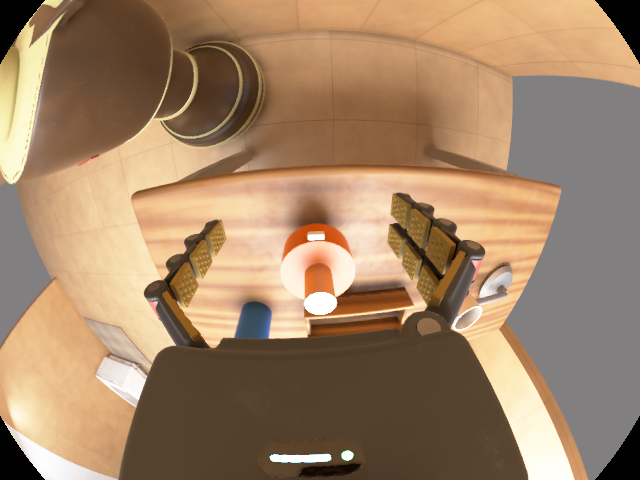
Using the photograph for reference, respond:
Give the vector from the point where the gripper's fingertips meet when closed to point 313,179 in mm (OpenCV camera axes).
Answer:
(0, -80, 162)

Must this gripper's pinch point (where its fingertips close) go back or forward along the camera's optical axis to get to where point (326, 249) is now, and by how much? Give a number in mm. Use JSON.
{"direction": "forward", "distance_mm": 102}

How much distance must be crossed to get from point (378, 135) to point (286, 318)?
0.976 meters

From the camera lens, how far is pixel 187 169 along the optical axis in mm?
1033

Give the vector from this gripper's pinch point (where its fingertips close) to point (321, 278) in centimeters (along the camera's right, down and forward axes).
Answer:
(1.2, 5.8, 8.4)

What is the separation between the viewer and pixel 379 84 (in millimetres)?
885

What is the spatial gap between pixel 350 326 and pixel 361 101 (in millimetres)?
1007

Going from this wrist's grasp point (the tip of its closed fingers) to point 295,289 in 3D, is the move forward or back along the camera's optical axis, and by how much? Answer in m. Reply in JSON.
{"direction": "forward", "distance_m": 0.131}

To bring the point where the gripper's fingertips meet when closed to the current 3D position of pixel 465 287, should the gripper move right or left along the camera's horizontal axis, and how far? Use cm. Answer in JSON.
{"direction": "right", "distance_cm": 6.8}

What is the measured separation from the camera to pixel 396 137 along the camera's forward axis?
1.025 m

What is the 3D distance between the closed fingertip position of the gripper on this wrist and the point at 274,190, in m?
0.189

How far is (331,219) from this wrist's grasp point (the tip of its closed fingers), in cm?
20.0

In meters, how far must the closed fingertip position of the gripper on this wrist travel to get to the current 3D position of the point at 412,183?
0.253

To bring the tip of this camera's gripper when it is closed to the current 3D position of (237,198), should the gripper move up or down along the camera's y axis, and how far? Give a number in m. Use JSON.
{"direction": "up", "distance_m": 0.055}

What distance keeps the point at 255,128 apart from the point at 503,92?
157.8 centimetres

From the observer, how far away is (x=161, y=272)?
0.401 meters

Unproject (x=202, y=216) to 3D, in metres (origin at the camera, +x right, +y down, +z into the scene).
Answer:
(-0.206, -0.041, 0.347)

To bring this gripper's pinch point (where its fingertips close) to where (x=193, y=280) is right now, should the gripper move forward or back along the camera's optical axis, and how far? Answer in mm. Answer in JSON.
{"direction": "back", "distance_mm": 55}

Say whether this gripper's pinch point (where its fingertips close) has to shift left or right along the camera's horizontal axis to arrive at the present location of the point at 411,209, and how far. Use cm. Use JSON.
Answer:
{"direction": "right", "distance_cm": 6.9}

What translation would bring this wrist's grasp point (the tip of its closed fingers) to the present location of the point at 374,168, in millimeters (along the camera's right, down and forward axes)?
(97, -101, 162)
